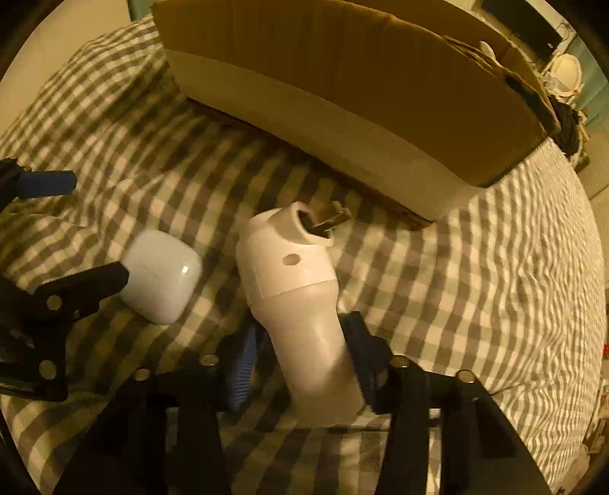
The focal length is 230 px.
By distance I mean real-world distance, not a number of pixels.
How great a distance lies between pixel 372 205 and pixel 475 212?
10.0 centimetres

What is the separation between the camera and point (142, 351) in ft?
0.32

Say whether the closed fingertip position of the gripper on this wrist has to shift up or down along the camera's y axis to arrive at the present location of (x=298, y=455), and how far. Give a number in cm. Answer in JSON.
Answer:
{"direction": "down", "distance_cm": 6.6}

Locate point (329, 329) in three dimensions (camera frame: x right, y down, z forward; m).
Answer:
(0.011, 0.028, 0.089)

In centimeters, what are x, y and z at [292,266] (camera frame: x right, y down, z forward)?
(-0.4, 0.3, 8.8)

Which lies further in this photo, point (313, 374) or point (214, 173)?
point (214, 173)

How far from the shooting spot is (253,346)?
9.1cm

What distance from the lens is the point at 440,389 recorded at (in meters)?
0.06

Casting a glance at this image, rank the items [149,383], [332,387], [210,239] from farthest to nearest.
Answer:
1. [210,239]
2. [332,387]
3. [149,383]

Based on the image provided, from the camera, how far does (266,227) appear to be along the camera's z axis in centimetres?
9.4

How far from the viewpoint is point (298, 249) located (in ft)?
0.30

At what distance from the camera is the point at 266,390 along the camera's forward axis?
10.6 centimetres

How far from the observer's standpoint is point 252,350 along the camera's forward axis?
8.8 cm

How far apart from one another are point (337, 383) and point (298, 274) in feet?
0.15

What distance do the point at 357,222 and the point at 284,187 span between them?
4.7 cm

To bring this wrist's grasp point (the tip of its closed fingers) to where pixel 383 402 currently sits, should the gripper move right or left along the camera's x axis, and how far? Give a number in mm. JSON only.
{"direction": "right", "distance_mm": 25}

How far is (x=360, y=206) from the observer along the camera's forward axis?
0.14 m

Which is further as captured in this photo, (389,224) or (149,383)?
(389,224)

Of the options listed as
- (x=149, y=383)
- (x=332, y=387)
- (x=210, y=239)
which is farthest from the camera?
(x=210, y=239)

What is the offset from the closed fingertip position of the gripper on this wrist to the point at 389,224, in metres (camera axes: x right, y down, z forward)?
(0.053, -0.059, 0.011)

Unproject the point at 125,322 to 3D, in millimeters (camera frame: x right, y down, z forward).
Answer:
(-99, 35, 101)

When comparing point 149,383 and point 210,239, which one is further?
point 210,239

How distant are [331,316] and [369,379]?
0.03m

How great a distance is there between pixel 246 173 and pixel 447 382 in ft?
0.48

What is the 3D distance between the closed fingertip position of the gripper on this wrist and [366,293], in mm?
40

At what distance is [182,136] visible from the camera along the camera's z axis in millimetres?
136

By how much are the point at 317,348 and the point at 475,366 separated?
0.14 metres
